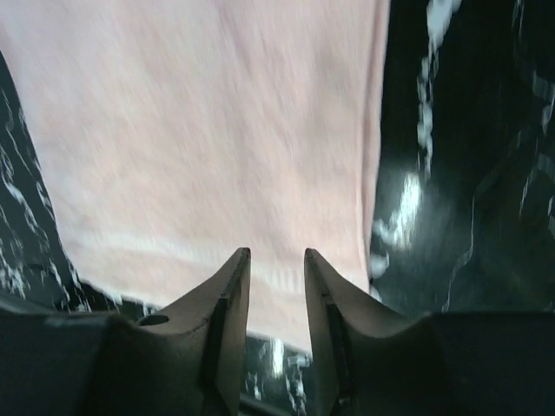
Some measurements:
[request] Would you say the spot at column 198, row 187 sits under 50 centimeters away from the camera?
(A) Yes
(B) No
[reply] A
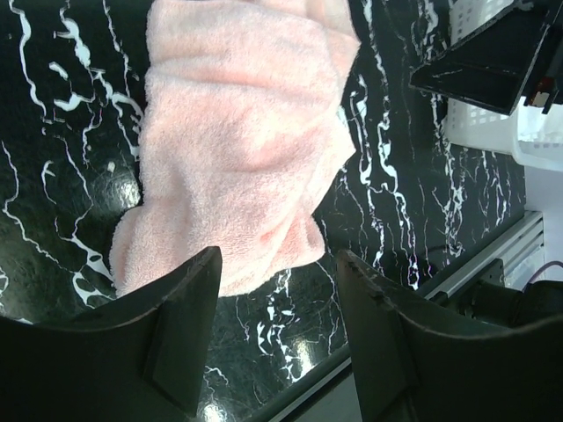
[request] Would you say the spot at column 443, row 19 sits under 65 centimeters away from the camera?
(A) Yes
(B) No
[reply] A
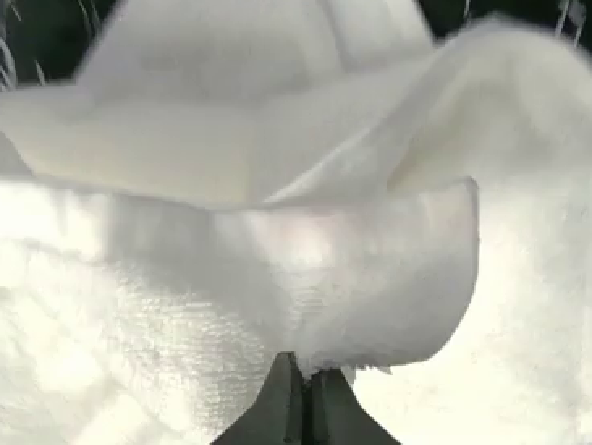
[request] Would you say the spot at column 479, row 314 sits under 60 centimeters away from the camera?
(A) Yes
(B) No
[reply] A
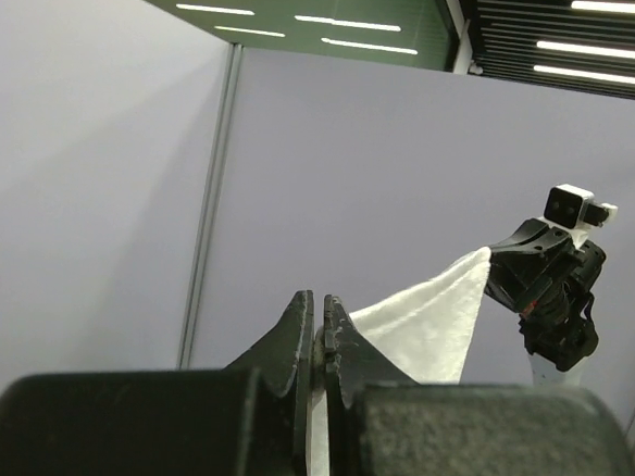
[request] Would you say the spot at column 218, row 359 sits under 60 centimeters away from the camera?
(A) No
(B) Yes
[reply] A
